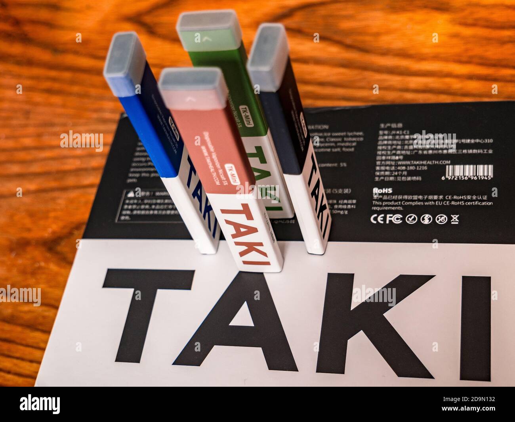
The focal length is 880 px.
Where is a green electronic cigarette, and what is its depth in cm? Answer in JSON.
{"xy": [243, 98], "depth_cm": 33.3}
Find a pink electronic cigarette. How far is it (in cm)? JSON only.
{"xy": [221, 163], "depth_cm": 32.2}
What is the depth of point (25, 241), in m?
0.42
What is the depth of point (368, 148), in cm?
40.6
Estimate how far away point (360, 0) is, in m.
0.46
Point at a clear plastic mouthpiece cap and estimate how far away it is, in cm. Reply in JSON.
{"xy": [193, 88], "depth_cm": 29.4}
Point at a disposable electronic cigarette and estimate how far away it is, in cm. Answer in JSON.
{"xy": [290, 133], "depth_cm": 31.8}
